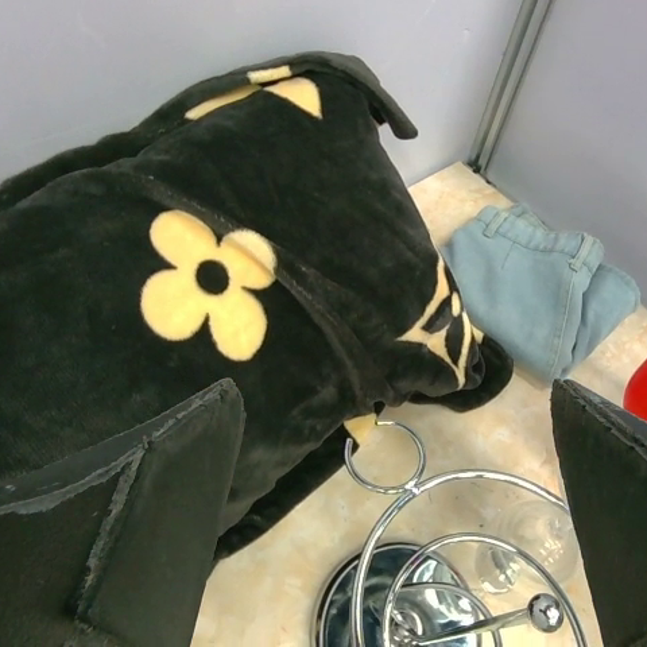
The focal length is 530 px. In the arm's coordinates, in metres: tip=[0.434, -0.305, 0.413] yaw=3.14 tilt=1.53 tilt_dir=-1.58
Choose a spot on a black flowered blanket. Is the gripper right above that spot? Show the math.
Black flowered blanket: pixel (239, 236)
Spot straight below the gripper: (337, 614)
Gap right in the image: about -0.092 m
Gap up in the image: about 0.195 m
Image right, in the arm's axes = (cos(yaw), sin(yaw)) = (cos(3.14), sin(3.14)) = (-1.000, 0.002)
Image up, in the arm's axes = (-sin(yaw), cos(yaw)) = (-0.002, -1.000)
Move = gap right * image right + gap up * image up = -0.092 * (-1.000, 0.002) + 0.195 * (-0.002, -1.000) = (0.092, -0.195) m
New position = tip + move = (0.434, -0.305) + (0.092, -0.195) = (0.526, -0.500) m
Length of the move = sqrt(0.092^2 + (-0.195)^2) = 0.216 m
Lined up (within 0.02 m)? 0.216 >= 0.02, so no
